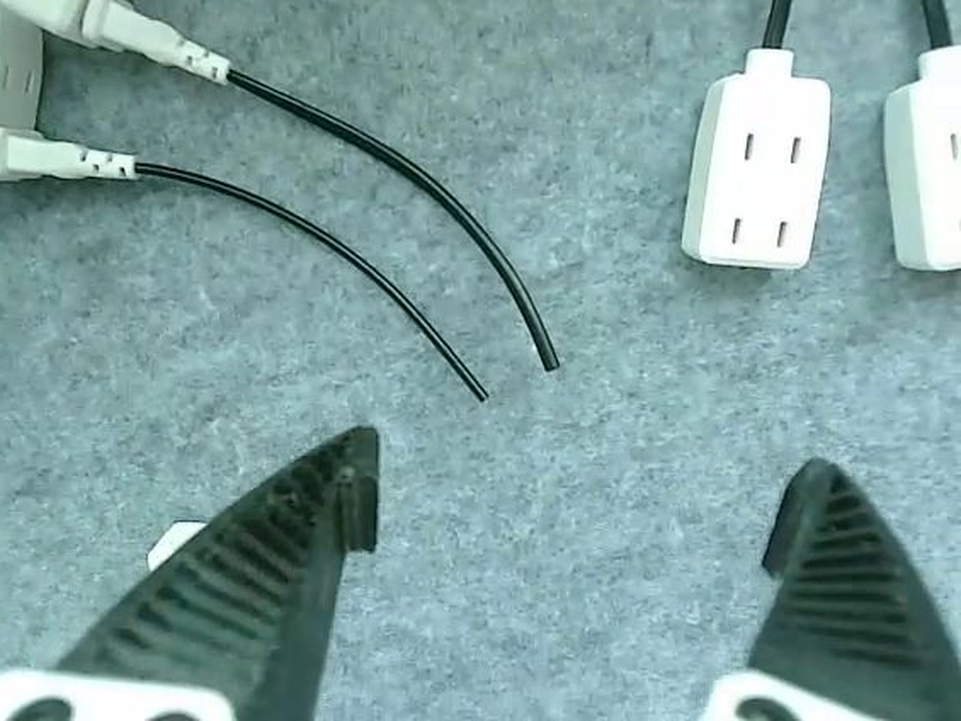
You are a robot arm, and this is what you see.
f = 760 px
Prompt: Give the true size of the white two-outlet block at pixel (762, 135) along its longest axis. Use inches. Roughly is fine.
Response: 2

